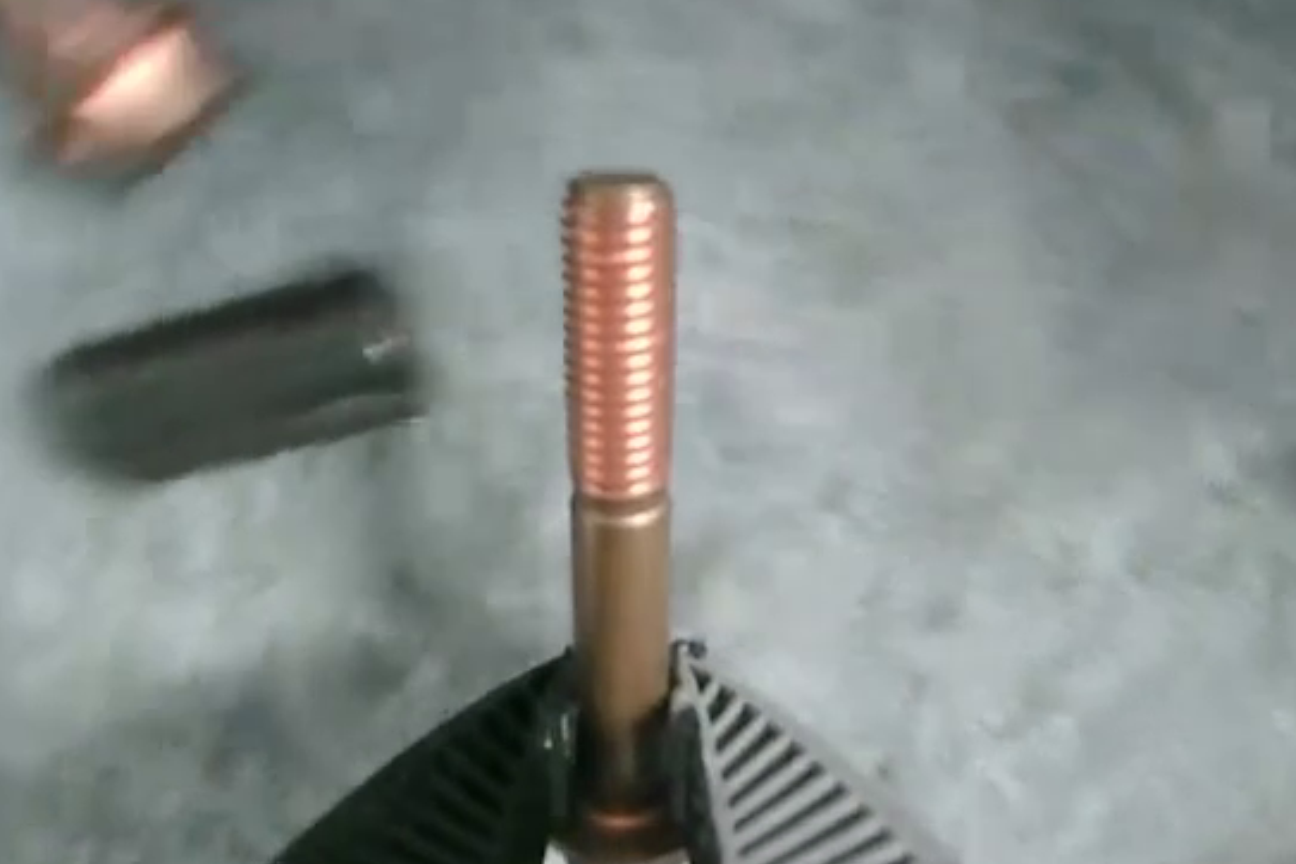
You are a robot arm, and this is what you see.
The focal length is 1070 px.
- Judging by the image, how wide do you think the dark sleeve seen at x=227, y=373 is?
- Around 19 mm, I'd say.
- How long is the dark sleeve seen at x=227, y=373 in reality?
- Roughly 45 mm.
- Length of the straight line joining the dark sleeve seen at x=227, y=373 and the bolt seen at x=616, y=421?
- 52 mm
- closer one? the bolt seen at x=616, y=421 / the dark sleeve seen at x=227, y=373
- The bolt sits closer.
